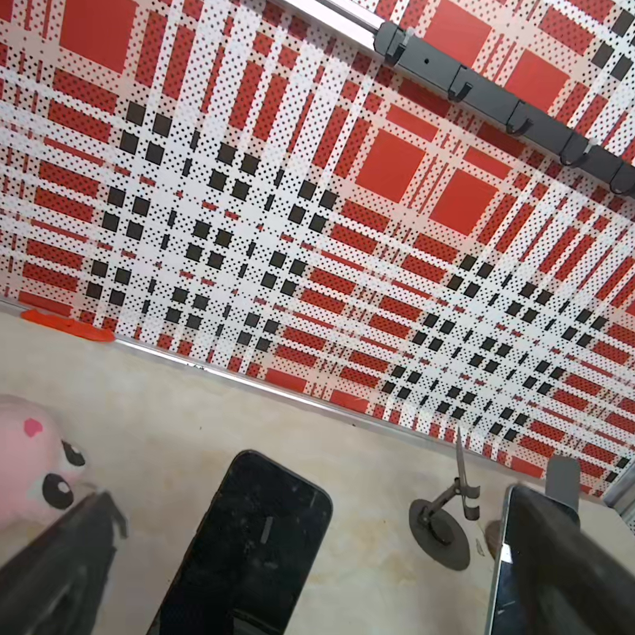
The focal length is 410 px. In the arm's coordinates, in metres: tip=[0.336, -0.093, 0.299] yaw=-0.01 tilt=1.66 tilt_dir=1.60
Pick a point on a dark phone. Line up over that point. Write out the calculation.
Dark phone: pixel (255, 554)
Spot straight below the gripper: below the image
Error right in the image ≈ 0.034 m
Error up in the image ≈ 0.109 m
Image right, in the arm's axes = (cos(yaw), sin(yaw)) = (cos(-0.01), sin(-0.01)) = (1.000, -0.010)
Image up, in the arm's axes = (-sin(yaw), cos(yaw)) = (0.010, 1.000)
Move = error right × image right + error up × image up = 0.034 × (1.000, -0.010) + 0.109 × (0.010, 1.000) = (0.035, 0.109) m
Target = tip + move = (0.336, -0.093) + (0.035, 0.109) = (0.371, 0.016) m
Distance to move = √(0.035² + 0.109²) = 0.114 m
Already lined up (within 0.02 m)? 0.114 ≥ 0.02, so no
